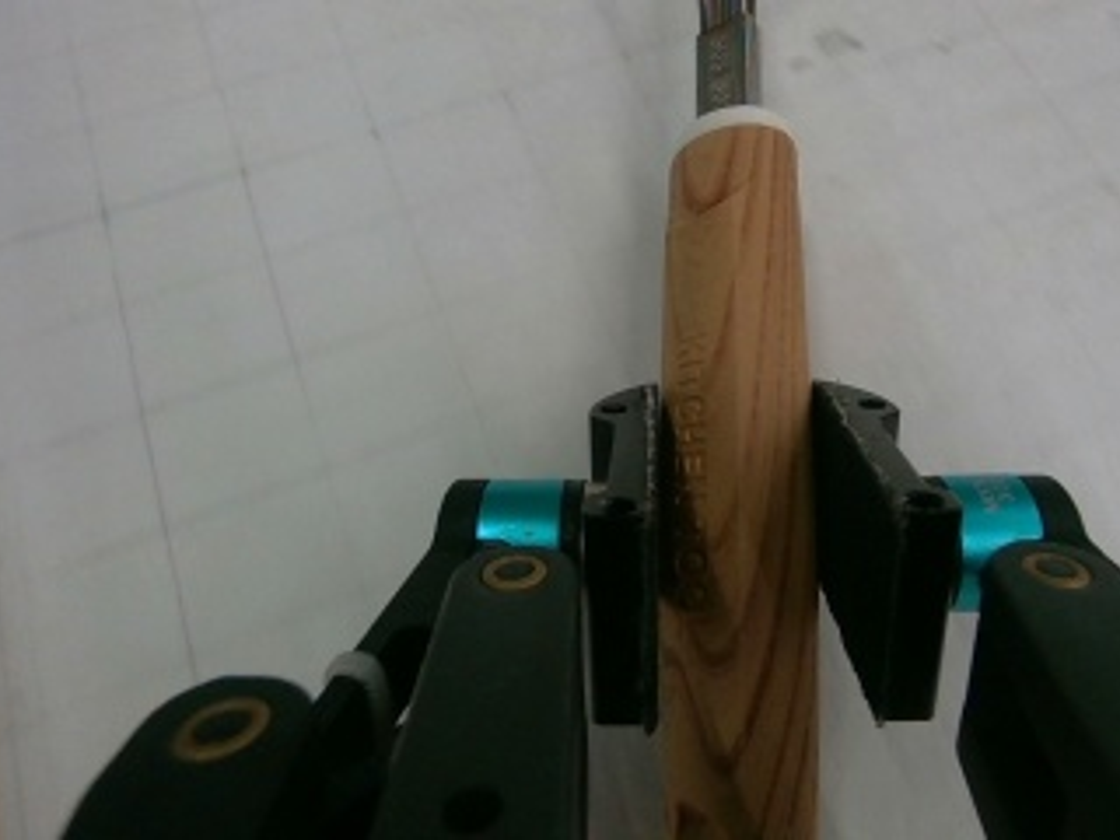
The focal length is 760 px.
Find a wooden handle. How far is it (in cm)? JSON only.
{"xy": [736, 617], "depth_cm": 7.9}
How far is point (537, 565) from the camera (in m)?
0.065
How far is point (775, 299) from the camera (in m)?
0.092
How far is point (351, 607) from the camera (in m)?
0.107
